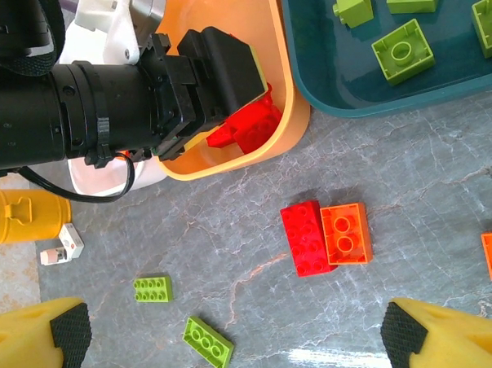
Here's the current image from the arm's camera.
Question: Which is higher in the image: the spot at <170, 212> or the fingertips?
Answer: the spot at <170, 212>

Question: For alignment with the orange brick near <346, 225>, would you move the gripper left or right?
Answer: right

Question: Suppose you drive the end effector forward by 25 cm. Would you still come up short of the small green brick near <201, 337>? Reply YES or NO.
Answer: NO

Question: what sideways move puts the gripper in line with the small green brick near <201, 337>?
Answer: left by 3.9 cm

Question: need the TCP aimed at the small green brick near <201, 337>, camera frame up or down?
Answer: down

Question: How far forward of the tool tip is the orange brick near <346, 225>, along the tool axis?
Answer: 15.5 cm

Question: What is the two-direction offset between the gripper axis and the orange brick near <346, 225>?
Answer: right by 9.2 cm / down by 6.7 cm

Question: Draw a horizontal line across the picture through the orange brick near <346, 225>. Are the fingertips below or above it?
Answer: below

